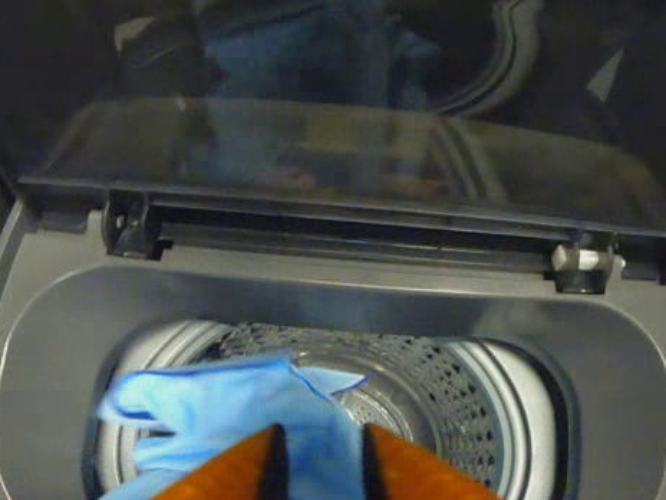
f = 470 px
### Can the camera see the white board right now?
No

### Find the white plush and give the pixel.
This photo doesn't show any white plush.

